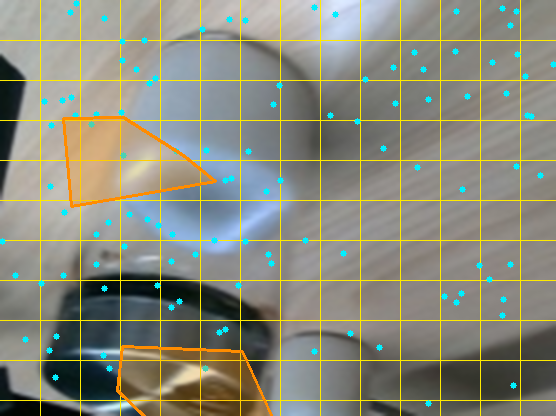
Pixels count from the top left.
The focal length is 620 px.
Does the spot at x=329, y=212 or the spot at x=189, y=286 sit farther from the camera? The spot at x=329, y=212.
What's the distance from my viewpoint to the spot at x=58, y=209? 34.3 centimetres.
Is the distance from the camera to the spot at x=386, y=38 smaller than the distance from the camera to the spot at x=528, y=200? Yes.
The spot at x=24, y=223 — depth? 36.2 centimetres.
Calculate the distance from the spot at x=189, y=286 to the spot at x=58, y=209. 18.2 centimetres.
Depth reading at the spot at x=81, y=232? 36.0 centimetres.
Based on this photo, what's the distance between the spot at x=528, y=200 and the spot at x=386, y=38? 11.1 centimetres.
